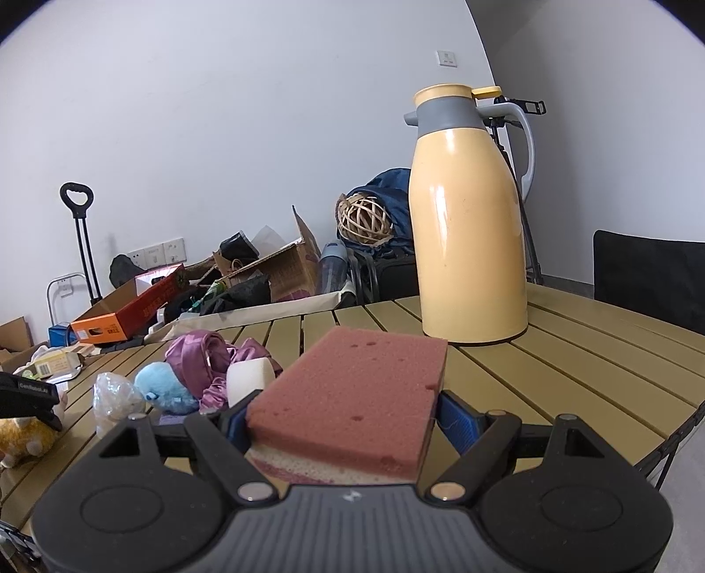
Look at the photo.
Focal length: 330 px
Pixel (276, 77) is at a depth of 100.0 centimetres.
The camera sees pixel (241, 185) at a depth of 107.7 centimetres.
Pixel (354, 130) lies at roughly 109.7 centimetres from the camera.
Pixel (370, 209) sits 100.8 centimetres from the camera.
